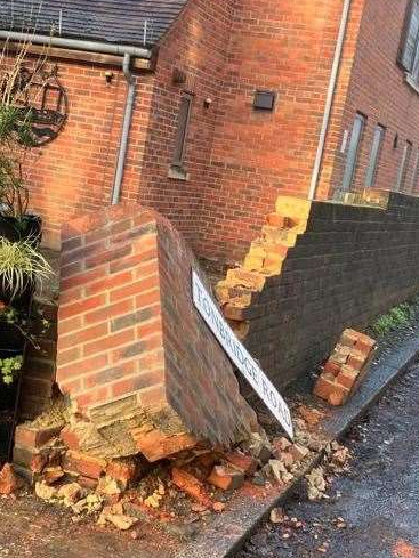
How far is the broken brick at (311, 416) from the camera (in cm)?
576.6
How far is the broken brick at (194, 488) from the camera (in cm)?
384.0
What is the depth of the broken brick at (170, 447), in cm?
341.8
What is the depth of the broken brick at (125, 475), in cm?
363.7
